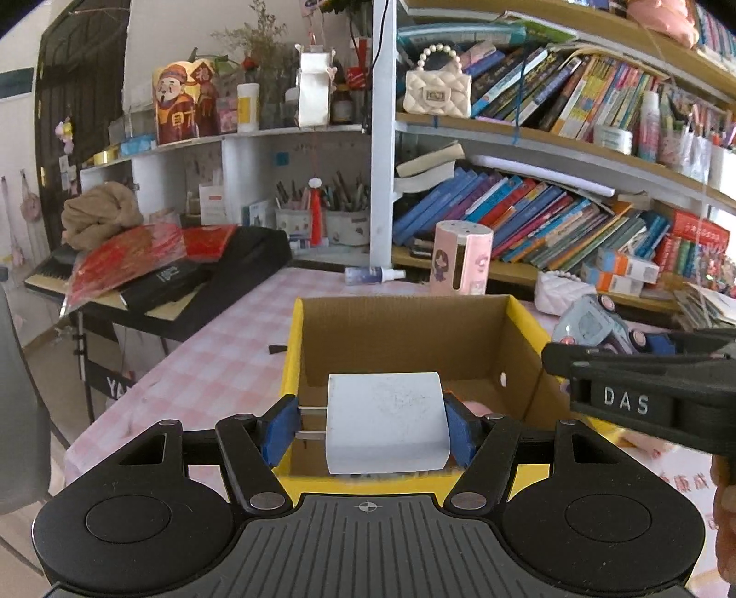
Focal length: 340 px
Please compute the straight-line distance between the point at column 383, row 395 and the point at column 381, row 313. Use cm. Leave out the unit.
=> 22.4
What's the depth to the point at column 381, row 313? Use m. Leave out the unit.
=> 0.355
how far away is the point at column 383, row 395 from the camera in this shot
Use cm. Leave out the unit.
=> 13.4
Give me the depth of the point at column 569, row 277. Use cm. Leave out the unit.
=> 59.3
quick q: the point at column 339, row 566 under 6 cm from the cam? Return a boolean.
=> True
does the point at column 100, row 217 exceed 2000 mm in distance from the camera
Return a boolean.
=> False
